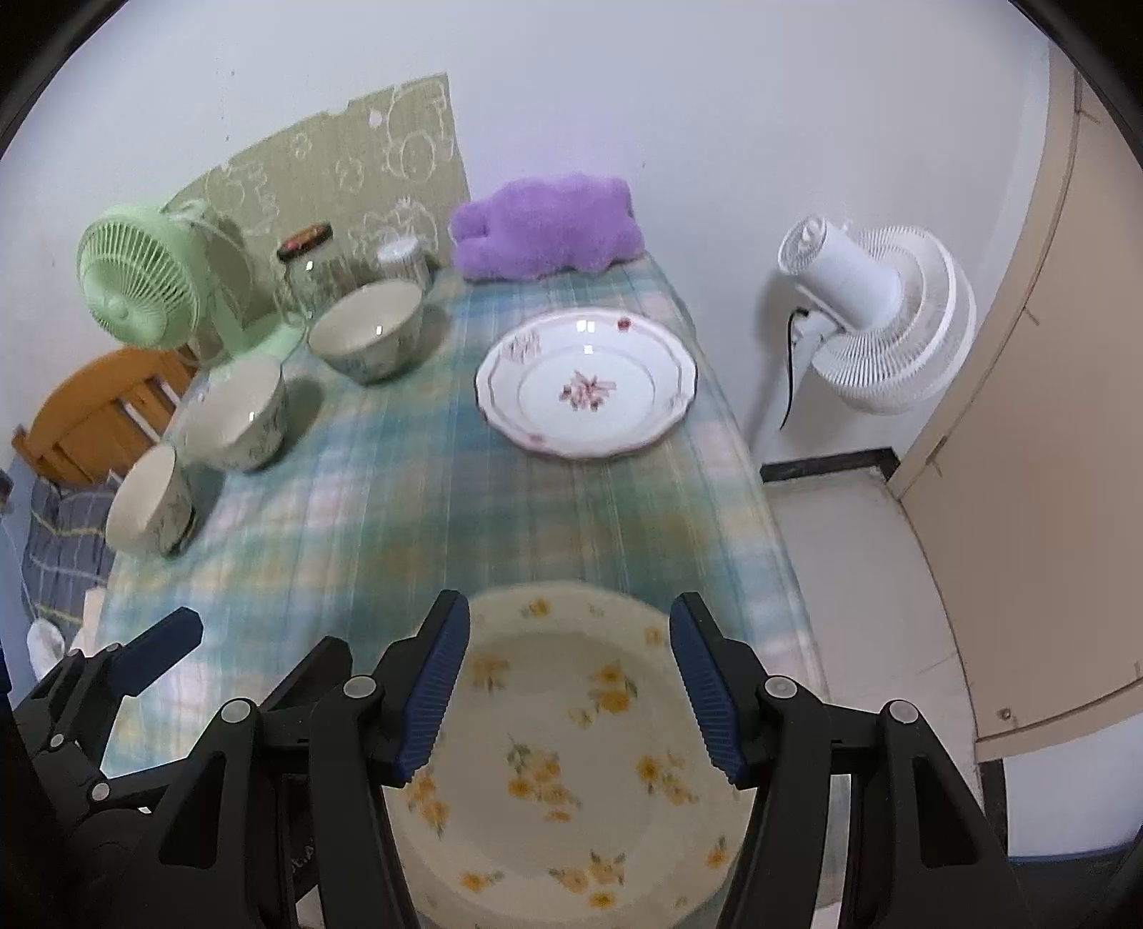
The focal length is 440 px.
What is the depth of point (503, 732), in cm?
21.0
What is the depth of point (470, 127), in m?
0.391
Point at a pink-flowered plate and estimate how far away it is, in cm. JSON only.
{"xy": [585, 381], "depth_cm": 37.3}
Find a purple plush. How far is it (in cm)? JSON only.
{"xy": [529, 230], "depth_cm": 44.2}
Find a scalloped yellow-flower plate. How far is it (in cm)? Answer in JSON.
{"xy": [569, 795], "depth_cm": 19.1}
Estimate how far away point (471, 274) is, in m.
0.482
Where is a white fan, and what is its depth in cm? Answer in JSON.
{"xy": [891, 330], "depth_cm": 41.8}
